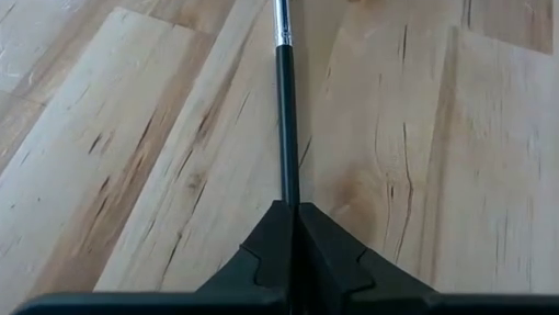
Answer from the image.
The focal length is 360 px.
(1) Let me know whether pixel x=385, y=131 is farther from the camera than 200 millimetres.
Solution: no
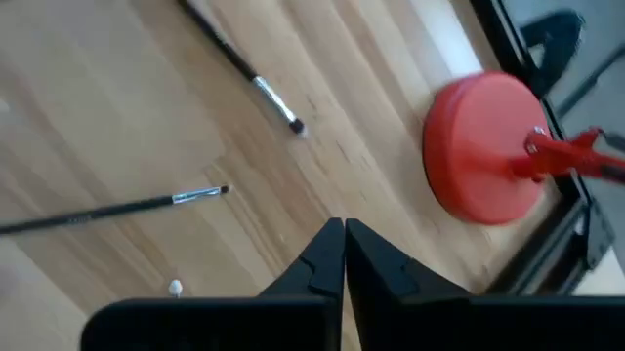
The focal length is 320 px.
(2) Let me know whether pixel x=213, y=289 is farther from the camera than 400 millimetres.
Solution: no
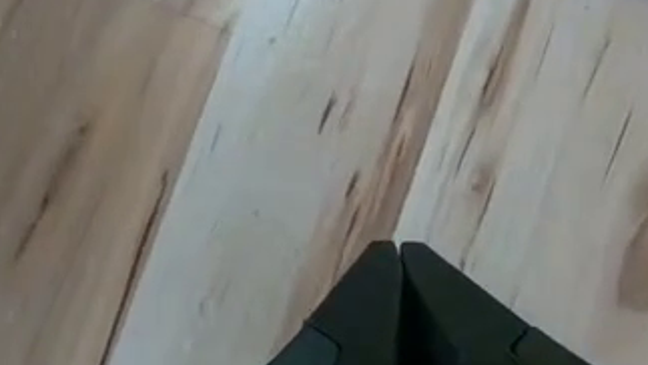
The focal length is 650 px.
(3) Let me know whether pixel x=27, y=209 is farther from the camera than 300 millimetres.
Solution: no
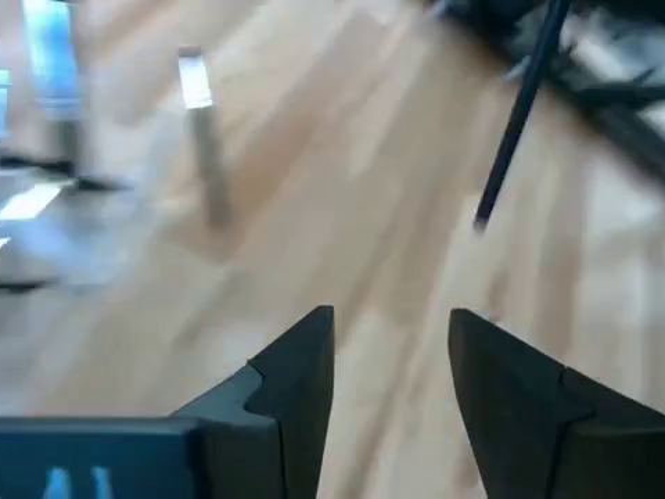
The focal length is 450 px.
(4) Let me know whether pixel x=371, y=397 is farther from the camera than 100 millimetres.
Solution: yes
